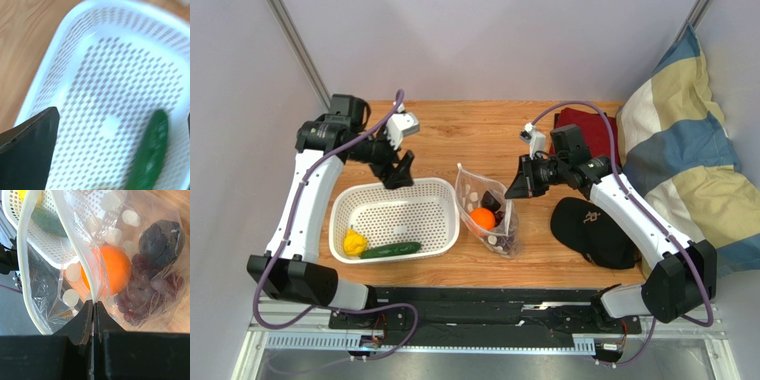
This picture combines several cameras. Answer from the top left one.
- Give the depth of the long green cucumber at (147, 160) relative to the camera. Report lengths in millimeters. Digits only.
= 378
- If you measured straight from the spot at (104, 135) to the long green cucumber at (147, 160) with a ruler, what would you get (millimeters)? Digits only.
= 81
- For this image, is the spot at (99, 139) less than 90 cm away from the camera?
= Yes.
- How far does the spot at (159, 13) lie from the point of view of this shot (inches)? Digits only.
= 12
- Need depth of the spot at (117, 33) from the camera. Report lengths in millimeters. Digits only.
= 392
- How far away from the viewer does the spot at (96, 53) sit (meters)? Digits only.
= 0.40
